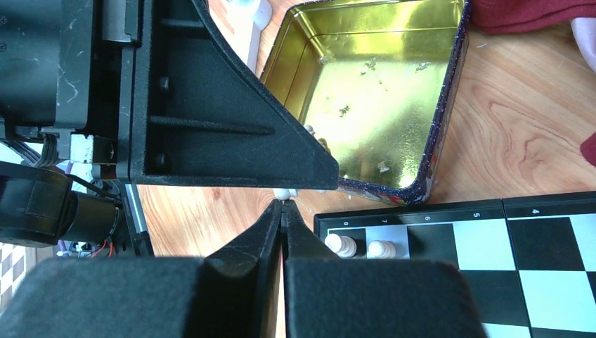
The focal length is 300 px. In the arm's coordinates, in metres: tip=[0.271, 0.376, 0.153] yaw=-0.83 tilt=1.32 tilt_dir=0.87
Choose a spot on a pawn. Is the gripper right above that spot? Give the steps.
Pawn: pixel (381, 248)
Where the gripper would land: (283, 207)
Gap right in the picture ~ 0.027 m
Gap up in the picture ~ -0.009 m
Picture right, in the arm's axes = (cos(yaw), sin(yaw)) = (cos(-0.83), sin(-0.83)) = (0.675, -0.738)
Picture up, in the arm's axes = (-sin(yaw), cos(yaw)) = (0.738, 0.675)
Move = gap right * picture right + gap up * picture up = 0.027 * (0.675, -0.738) + (-0.009) * (0.738, 0.675) = (0.012, -0.026) m
New position = tip + move = (0.271, 0.376) + (0.012, -0.026) = (0.283, 0.350) m
Distance to move = sqrt(0.012**2 + (-0.026)**2) = 0.029 m
Lined up (within 0.02 m)? 0.029 >= 0.02, so no
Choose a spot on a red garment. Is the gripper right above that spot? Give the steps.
Red garment: pixel (500, 15)
Where the gripper would land: (283, 207)
Gap right in the picture ~ 0.137 m
Gap up in the picture ~ 0.157 m
Picture right, in the arm's axes = (cos(yaw), sin(yaw)) = (cos(-0.83), sin(-0.83)) = (0.675, -0.738)
Picture up, in the arm's axes = (-sin(yaw), cos(yaw)) = (0.738, 0.675)
Move = gap right * picture right + gap up * picture up = 0.137 * (0.675, -0.738) + 0.157 * (0.738, 0.675) = (0.208, 0.005) m
New position = tip + move = (0.271, 0.376) + (0.208, 0.005) = (0.479, 0.381) m
Distance to move = sqrt(0.208**2 + 0.005**2) = 0.208 m
Lined up (within 0.02 m)? 0.208 >= 0.02, so no
